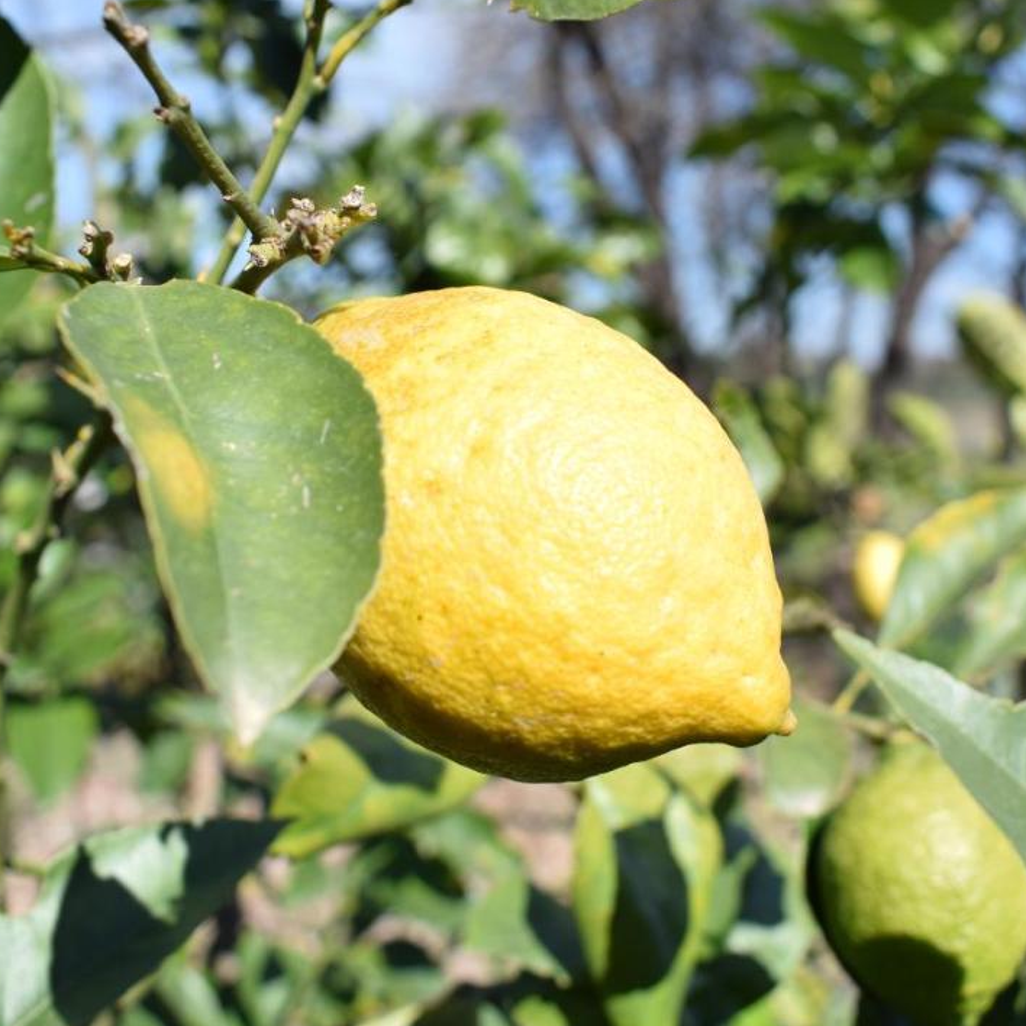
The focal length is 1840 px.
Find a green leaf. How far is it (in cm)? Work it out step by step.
Location: (244, 476)
Endpoints: (177, 283), (306, 680)
Size in pixels = sqrt((306 - 177)^2 + (680 - 283)^2) = 417 px
Physical size: about 5.7 cm
Distance from the camera = focal length * physical size / size in pixels = 1840 * 5.7 / 417 = 25.2 cm
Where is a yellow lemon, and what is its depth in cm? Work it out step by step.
Location: (554, 544)
Endpoints: (419, 296), (668, 748)
Size in pixels = sqrt((668 - 419)^2 + (748 - 296)^2) = 516 px
Physical size: about 7.9 cm
Distance from the camera = focal length * physical size / size in pixels = 1840 * 7.9 / 516 = 28.2 cm
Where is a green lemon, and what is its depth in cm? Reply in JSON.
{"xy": [922, 897], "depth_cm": 37.1}
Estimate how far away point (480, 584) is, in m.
0.278
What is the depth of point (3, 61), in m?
0.395
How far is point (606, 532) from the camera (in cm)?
28.0
